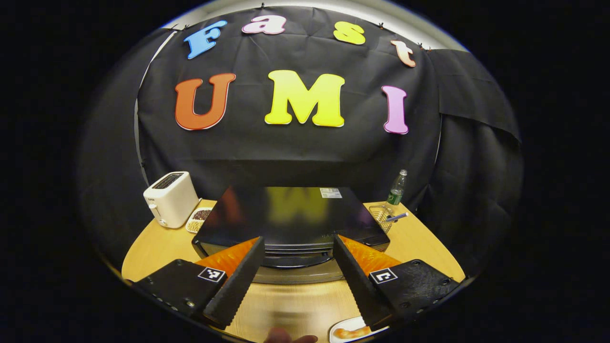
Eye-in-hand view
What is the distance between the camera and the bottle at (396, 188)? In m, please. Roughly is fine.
0.48 meters
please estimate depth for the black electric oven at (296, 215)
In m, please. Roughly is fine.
0.24 meters
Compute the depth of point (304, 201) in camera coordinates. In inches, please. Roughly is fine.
11 inches
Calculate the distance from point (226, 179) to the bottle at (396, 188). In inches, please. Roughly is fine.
27 inches
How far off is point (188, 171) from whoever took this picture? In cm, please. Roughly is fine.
54 centimeters
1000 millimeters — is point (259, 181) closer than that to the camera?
yes
